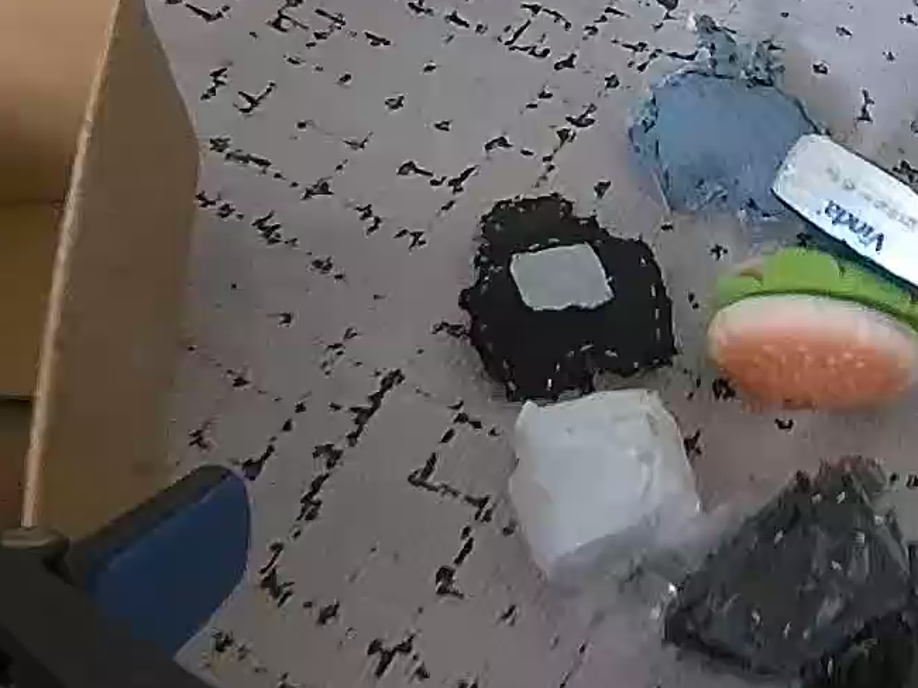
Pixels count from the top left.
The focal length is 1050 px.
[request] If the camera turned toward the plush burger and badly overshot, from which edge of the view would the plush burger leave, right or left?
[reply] left
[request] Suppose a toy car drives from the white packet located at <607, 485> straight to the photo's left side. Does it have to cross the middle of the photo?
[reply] yes
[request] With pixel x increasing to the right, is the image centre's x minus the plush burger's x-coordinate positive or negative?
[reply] negative
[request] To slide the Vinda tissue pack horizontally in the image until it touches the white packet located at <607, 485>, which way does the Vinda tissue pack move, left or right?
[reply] left
